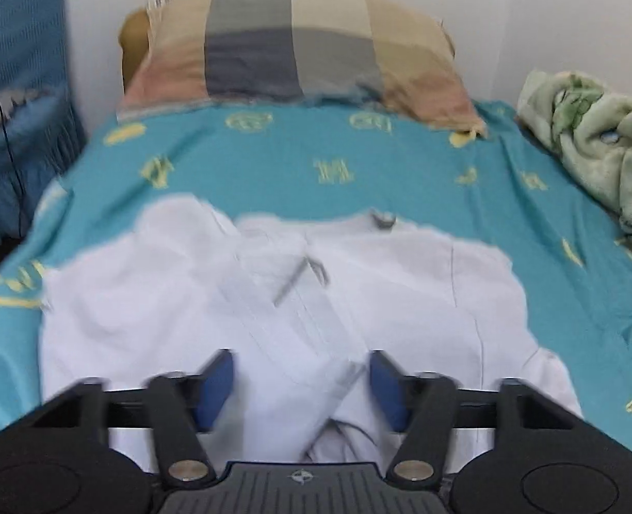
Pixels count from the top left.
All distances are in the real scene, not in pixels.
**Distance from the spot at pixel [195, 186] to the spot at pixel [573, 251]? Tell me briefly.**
Approximately 49.1 cm.

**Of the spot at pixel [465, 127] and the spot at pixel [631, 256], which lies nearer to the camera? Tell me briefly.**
Going with the spot at pixel [631, 256].

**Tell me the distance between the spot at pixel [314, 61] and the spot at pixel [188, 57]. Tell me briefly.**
roughly 26.2 cm

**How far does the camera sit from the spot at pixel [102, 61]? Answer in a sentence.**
It's roughly 84.3 cm from the lens.

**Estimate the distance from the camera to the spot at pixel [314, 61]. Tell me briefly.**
Roughly 72.0 cm from the viewpoint.

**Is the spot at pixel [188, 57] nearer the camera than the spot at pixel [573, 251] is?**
no

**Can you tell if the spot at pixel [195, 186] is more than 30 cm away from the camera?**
yes

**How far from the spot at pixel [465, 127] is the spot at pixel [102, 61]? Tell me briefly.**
Estimated: 94.5 cm.

